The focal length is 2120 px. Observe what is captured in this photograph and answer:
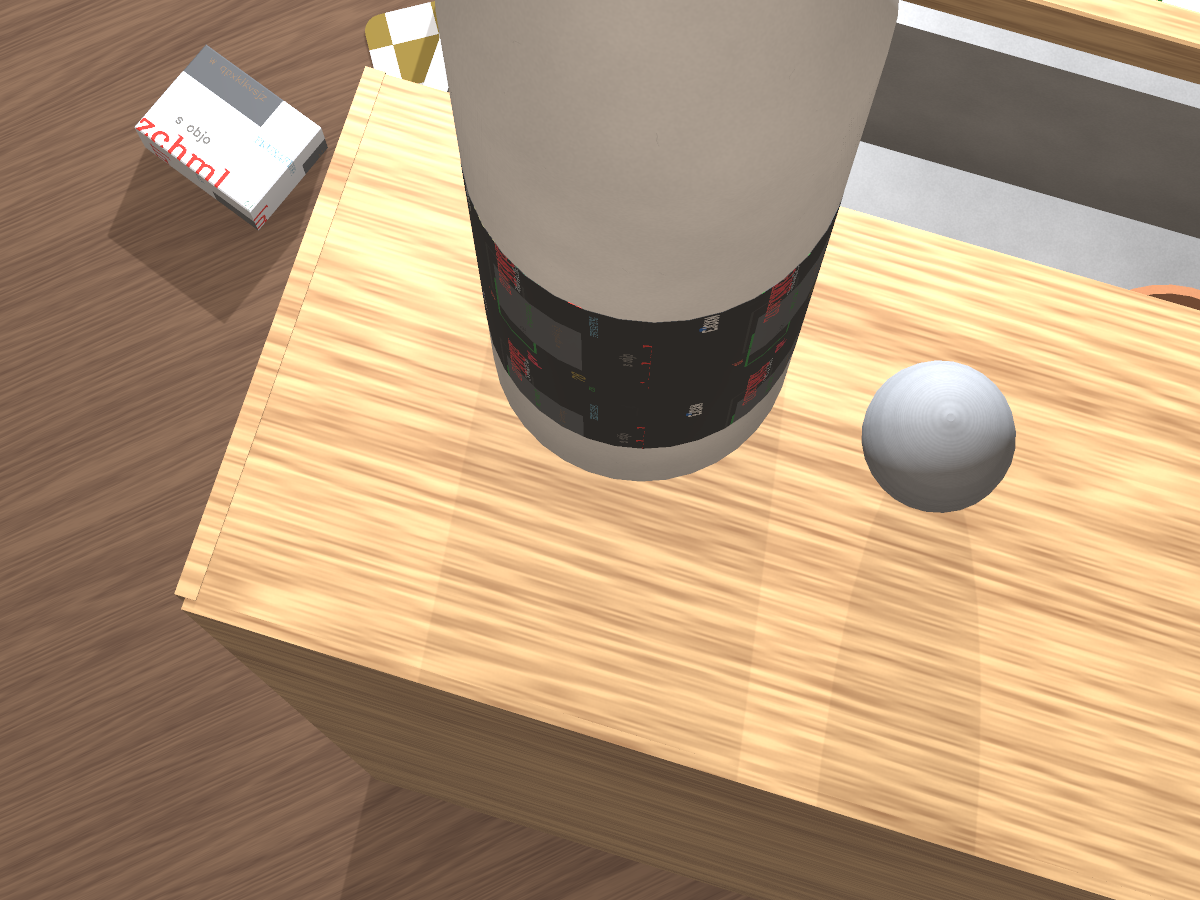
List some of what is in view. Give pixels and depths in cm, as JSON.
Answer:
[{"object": "box", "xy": [232, 137], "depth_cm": 119.3}]

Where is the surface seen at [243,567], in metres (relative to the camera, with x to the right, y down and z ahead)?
(-0.102, 0.034, 0.609)

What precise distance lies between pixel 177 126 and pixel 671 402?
0.73 m

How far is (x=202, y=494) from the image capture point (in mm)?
1176

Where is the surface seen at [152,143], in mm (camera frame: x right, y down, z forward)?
(-253, -173, 1200)

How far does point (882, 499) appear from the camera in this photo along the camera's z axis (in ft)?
2.01

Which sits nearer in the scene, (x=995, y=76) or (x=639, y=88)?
(x=639, y=88)

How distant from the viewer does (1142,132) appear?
706 mm

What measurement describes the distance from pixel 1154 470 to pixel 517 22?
1.013 feet

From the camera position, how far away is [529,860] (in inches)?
44.41

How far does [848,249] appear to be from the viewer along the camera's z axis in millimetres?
632

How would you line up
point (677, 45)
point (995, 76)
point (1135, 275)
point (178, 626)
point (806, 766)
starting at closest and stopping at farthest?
point (677, 45), point (806, 766), point (995, 76), point (1135, 275), point (178, 626)

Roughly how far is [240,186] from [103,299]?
10.3cm

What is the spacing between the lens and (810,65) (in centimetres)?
37.8

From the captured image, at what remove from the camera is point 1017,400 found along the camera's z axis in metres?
0.62

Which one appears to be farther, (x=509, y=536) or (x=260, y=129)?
(x=260, y=129)

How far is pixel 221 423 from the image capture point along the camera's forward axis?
3.889 ft

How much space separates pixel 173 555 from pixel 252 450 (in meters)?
0.57
